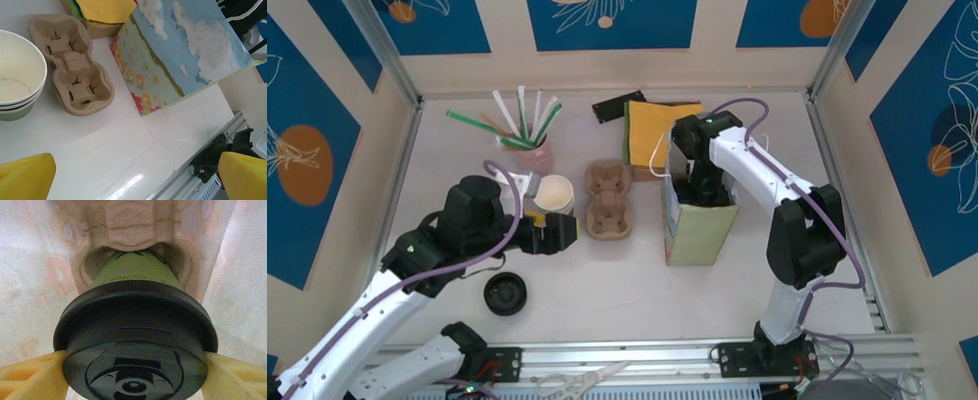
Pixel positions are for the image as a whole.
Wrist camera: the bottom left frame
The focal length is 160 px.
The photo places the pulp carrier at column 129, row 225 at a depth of 11.6 cm.
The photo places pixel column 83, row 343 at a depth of 6.8 cm.
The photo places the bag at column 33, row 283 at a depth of 10.3 cm.
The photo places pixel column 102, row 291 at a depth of 7.4 cm.
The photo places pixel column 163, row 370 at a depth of 7.1 cm.
